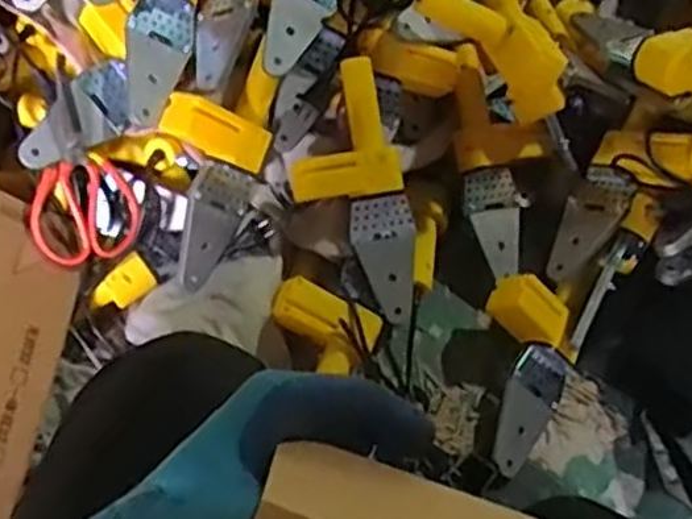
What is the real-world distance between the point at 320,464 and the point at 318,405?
1.8 centimetres

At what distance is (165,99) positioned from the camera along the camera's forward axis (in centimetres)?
83.9

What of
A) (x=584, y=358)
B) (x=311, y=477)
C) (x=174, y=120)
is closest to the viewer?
(x=311, y=477)

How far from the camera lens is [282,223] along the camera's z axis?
92.6 centimetres

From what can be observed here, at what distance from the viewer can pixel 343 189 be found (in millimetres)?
861

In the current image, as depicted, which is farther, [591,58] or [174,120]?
[591,58]

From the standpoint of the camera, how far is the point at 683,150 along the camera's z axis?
2.770 feet

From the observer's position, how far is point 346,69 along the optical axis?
86.6cm

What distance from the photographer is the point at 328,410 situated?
0.253 meters

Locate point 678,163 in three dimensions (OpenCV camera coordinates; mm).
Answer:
(343, -99, 849)

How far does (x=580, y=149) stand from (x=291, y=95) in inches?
14.14

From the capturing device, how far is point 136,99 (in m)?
0.815

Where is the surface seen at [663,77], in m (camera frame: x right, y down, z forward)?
(0.335, -0.193, 0.868)

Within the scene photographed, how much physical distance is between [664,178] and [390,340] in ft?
1.107

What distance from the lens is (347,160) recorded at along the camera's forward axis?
856 millimetres

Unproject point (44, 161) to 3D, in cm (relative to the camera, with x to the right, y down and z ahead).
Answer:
(-29.7, -9.7, 80.9)

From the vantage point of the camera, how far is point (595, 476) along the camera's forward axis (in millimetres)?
852

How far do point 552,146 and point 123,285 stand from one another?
1.678 ft

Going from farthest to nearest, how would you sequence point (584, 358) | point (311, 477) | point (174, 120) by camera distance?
point (584, 358), point (174, 120), point (311, 477)

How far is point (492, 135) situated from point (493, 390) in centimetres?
28.4

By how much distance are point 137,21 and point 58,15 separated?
9.5 centimetres

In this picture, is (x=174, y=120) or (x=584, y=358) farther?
(x=584, y=358)

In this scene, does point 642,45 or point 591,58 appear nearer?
point 642,45
